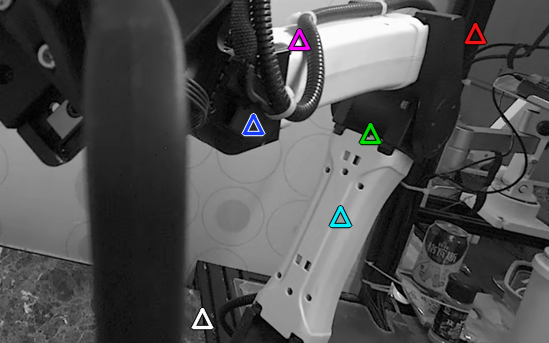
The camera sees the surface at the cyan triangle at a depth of 18.4 inches.
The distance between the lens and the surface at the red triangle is 29.7 inches.
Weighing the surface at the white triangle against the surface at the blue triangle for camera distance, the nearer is the surface at the blue triangle.
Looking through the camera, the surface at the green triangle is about 17.8 inches away.
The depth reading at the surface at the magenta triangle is 12.6 inches.
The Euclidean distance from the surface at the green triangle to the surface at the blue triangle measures 8.5 inches.
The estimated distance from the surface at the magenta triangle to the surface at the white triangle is 19.4 inches.
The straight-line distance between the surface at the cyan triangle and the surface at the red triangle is 16.8 inches.
